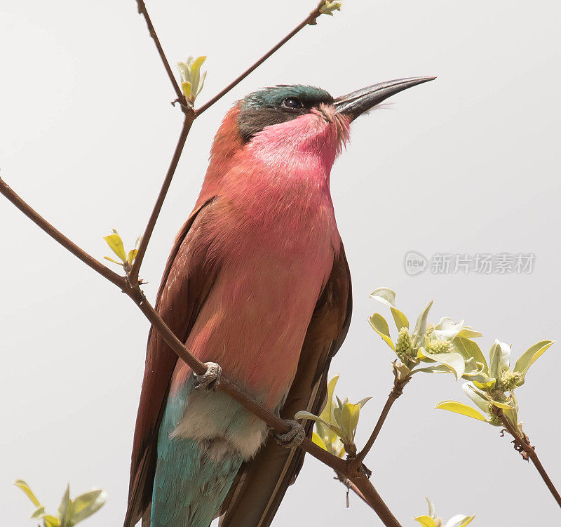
- viewer distance to the green leaf @ 460,409: 32.1 cm.
- physical length of the green leaf @ 460,409: 1.7 cm.
